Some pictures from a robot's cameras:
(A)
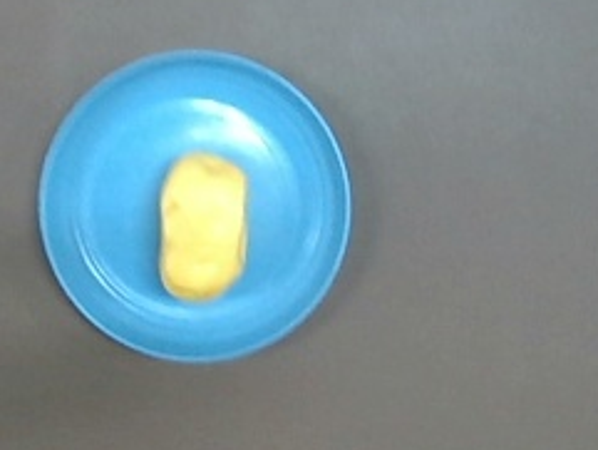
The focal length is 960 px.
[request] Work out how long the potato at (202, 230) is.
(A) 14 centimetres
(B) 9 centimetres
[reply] B
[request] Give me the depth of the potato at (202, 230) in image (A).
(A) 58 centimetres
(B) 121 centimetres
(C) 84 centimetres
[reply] A
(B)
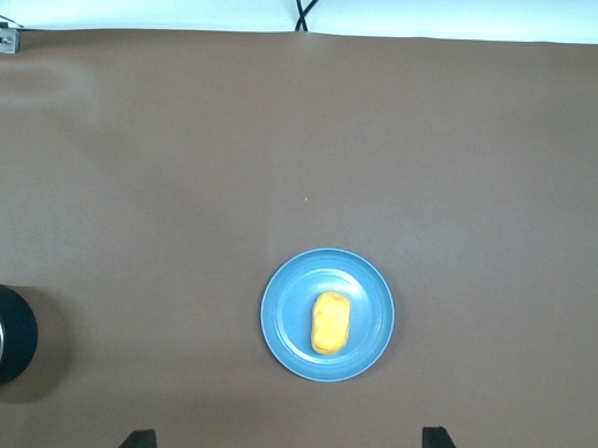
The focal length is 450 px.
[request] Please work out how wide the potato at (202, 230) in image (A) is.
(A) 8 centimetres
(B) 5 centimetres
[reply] B
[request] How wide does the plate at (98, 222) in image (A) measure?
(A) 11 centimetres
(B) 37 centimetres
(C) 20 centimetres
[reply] C
